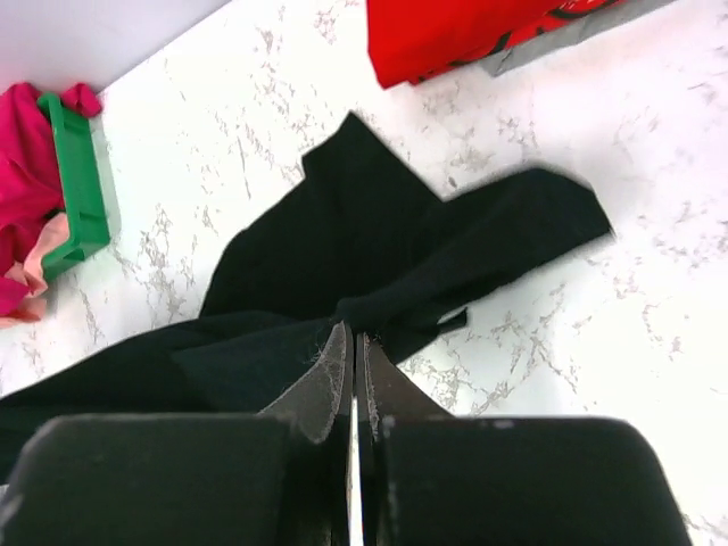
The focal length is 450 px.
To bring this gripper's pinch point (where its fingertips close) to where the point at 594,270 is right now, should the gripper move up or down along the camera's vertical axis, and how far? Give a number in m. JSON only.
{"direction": "up", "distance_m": 0.024}

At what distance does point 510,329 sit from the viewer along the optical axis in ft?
1.289

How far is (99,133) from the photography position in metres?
0.671

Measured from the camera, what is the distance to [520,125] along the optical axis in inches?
15.76

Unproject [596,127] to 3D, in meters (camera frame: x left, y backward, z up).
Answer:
(-0.199, -0.373, 0.124)

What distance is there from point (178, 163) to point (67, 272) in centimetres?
27.2

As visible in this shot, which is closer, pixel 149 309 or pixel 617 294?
pixel 617 294

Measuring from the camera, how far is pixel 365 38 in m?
0.477

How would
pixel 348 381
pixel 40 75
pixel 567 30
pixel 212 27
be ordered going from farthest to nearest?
pixel 40 75, pixel 212 27, pixel 567 30, pixel 348 381

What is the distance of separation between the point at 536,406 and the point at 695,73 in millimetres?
295

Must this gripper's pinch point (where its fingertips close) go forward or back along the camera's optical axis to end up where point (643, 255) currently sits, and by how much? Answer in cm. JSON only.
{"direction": "forward", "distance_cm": 20.3}

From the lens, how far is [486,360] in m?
0.400

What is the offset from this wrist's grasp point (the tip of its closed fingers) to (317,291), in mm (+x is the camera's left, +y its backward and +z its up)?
(45, -329, 2)

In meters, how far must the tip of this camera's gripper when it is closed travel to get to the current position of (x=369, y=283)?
0.303

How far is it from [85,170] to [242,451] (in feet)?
2.459

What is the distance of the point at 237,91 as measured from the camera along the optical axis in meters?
0.553

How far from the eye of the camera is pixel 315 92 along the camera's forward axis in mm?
501

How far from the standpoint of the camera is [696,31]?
0.347m

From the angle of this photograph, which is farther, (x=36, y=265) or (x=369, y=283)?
(x=36, y=265)

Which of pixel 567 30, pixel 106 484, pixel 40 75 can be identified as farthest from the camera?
pixel 40 75

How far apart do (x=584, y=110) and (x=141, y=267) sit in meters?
0.560

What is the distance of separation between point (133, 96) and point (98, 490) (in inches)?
29.09

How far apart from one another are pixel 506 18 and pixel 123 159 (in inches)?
21.58

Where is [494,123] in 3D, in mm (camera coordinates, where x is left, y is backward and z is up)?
(-123, -411, 140)

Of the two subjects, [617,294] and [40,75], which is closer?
[617,294]

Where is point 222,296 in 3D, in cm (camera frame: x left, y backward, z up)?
(16.6, -52.7, -2.6)

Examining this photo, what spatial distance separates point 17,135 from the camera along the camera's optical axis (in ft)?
2.044
